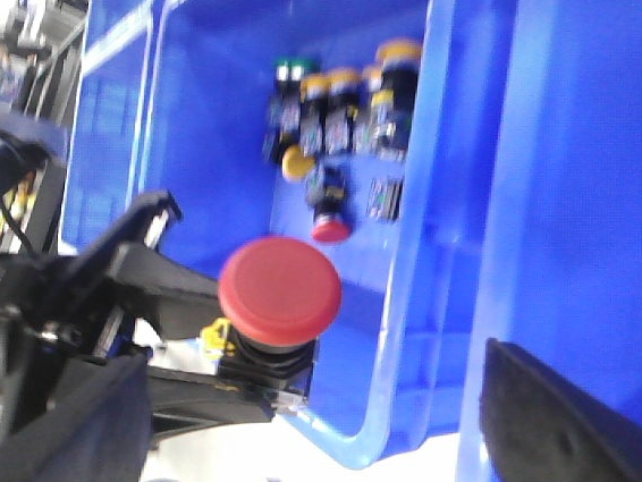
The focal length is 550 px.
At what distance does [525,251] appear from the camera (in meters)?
0.194

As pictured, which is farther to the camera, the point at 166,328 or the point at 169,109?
the point at 169,109

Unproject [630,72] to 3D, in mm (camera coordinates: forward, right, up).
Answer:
(205, 112, 61)

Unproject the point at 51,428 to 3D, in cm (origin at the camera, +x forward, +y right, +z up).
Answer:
(8.4, -4.1, -2.8)

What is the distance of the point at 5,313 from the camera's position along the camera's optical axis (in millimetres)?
198

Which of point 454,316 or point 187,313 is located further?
point 454,316

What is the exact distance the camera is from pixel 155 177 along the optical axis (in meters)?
0.594

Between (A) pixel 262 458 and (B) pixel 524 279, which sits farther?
(A) pixel 262 458

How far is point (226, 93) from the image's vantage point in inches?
24.57

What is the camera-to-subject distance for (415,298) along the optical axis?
24.5 centimetres

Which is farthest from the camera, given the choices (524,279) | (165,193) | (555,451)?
(165,193)

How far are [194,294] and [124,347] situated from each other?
0.046 meters

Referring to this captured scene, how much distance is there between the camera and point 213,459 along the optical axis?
2.206 feet

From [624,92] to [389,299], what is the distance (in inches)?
4.74

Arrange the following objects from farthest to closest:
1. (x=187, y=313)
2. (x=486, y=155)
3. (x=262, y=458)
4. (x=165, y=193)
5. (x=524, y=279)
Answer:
(x=262, y=458)
(x=165, y=193)
(x=486, y=155)
(x=187, y=313)
(x=524, y=279)

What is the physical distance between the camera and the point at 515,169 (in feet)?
0.663

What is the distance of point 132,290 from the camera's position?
0.224m

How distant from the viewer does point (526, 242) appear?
0.636 feet

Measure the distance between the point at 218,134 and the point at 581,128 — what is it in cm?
47.6

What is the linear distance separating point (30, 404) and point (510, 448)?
0.170m

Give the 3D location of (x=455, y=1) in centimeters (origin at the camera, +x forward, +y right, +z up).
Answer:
(22.4, 5.4, 9.6)

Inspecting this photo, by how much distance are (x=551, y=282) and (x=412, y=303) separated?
0.064 meters

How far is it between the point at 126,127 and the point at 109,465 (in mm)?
974
